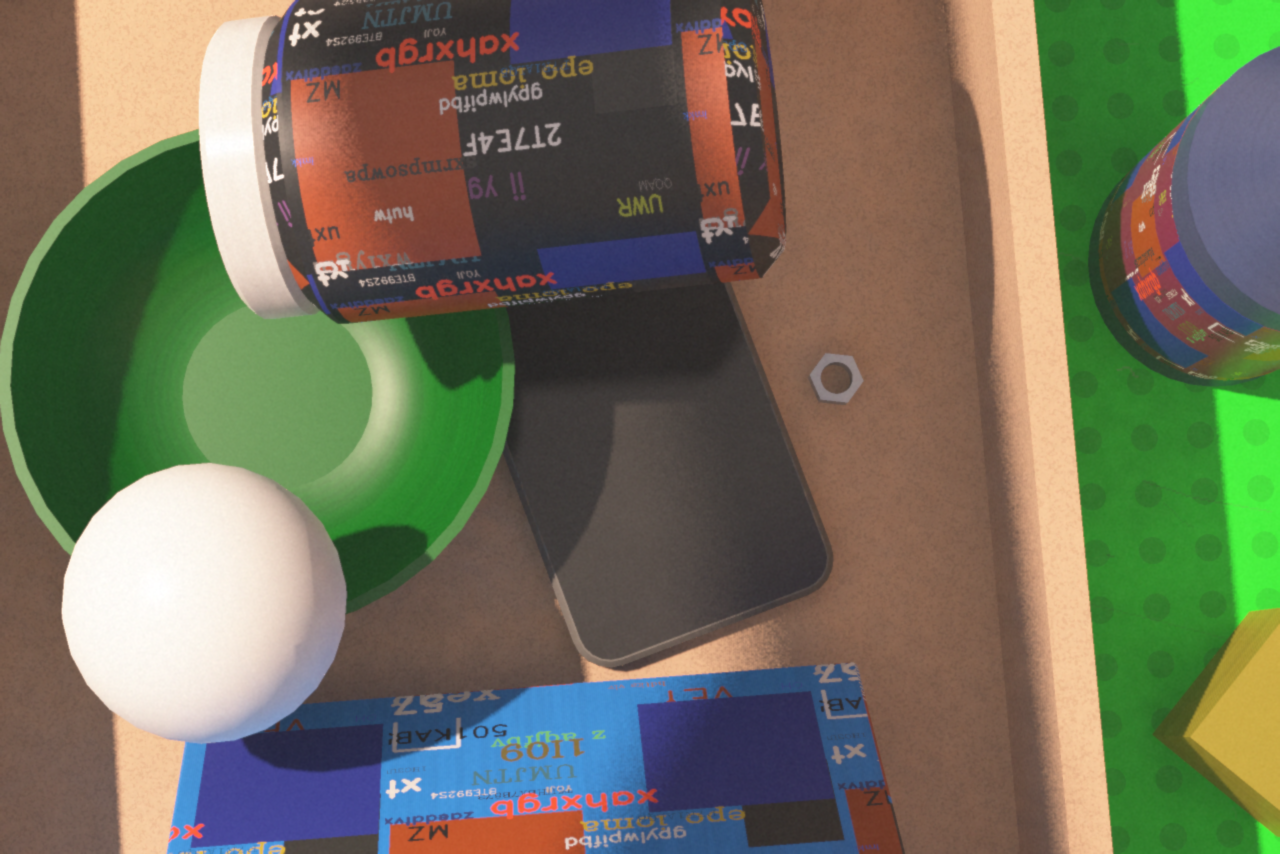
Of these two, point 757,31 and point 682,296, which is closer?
point 757,31

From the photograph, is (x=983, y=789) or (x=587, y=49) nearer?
(x=587, y=49)

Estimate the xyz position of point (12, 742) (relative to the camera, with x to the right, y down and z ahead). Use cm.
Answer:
(-16.9, 8.5, 68.5)

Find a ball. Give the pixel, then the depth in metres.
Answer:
(204,603), 0.576 metres

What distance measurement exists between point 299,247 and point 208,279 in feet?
0.380

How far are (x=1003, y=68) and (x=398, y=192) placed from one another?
16.2 centimetres

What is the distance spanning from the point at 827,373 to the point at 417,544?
12.6 cm

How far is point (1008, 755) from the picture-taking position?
691 mm

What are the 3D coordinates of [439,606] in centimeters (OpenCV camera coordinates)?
(-5.4, 4.9, 69.1)

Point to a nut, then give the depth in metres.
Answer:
[840, 362], 0.694 metres

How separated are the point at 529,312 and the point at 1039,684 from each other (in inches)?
6.69

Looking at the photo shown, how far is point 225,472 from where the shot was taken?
1.967 ft

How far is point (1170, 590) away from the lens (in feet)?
2.296

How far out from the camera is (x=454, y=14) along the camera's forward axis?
58.2 cm

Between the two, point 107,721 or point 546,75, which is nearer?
point 546,75

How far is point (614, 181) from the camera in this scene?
1.871 ft

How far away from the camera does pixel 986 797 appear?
27.15 inches

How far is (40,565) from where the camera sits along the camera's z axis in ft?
2.263

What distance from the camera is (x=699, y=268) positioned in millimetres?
589
